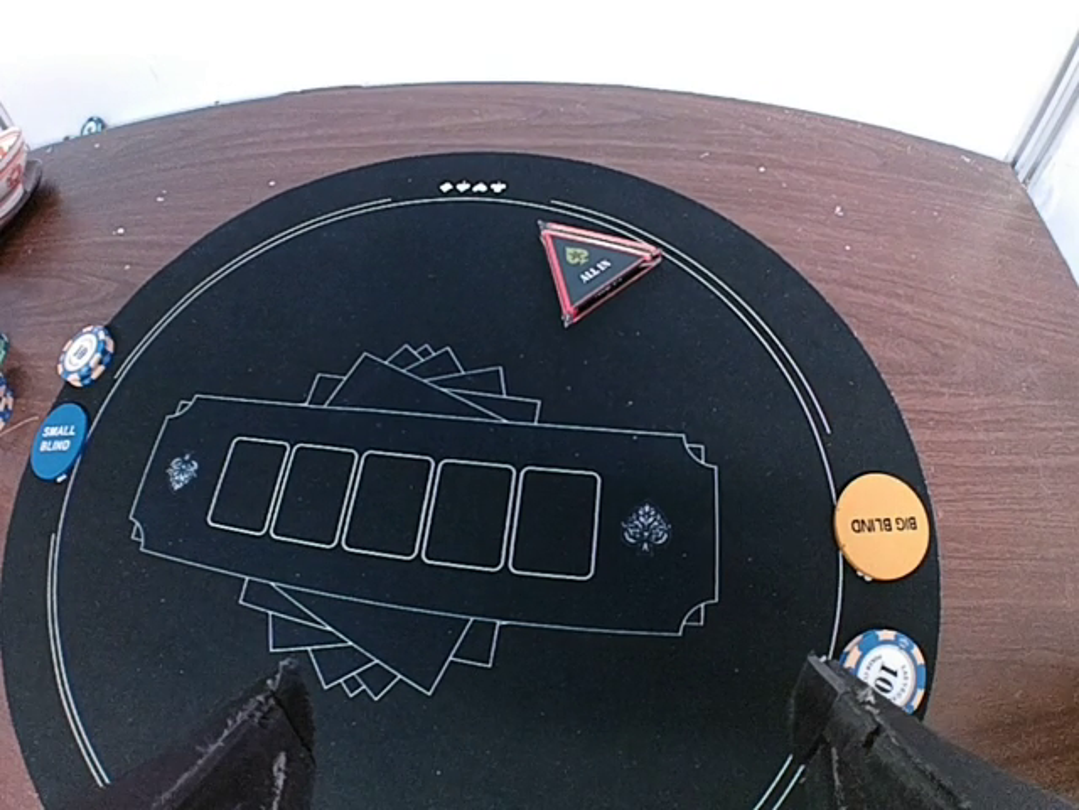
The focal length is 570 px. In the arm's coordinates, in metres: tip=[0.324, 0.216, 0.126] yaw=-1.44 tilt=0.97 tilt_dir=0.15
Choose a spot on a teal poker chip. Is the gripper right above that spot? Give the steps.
Teal poker chip: pixel (882, 658)
Where the gripper would land: (568, 714)
Gap right in the picture ≈ 0.126 m
Gap up in the picture ≈ 0.008 m
Picture right, in the arm's axes = (cos(yaw), sin(yaw)) = (cos(-1.44), sin(-1.44)) = (0.130, -0.991)
Picture up, in the arm's axes = (-sin(yaw), cos(yaw)) = (0.991, 0.130)
Move = gap right × picture right + gap up × picture up = 0.126 × (0.130, -0.991) + 0.008 × (0.991, 0.130) = (0.024, -0.124) m
Target = tip + move = (0.324, 0.216) + (0.024, -0.124) = (0.348, 0.092) m
Length of the move = √(0.024² + (-0.124)²) = 0.126 m
Lined up (within 0.02 m)? 0.126 ≥ 0.02, so no
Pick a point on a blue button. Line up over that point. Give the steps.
Blue button: pixel (61, 434)
Where the gripper would land: (568, 714)
Gap right in the picture ≈ -0.287 m
Gap up in the picture ≈ 0.115 m
Picture right, in the arm's axes = (cos(yaw), sin(yaw)) = (cos(-1.44), sin(-1.44)) = (0.130, -0.991)
Picture up, in the arm's axes = (-sin(yaw), cos(yaw)) = (0.991, 0.130)
Move = gap right × picture right + gap up × picture up = -0.287 × (0.130, -0.991) + 0.115 × (0.991, 0.130) = (0.077, 0.299) m
Target = tip + move = (0.324, 0.216) + (0.077, 0.299) = (0.401, 0.515) m
Length of the move = √(0.077² + 0.299²) = 0.309 m
Lined up to begin with (within 0.02 m)? 0.309 ≥ 0.02, so no
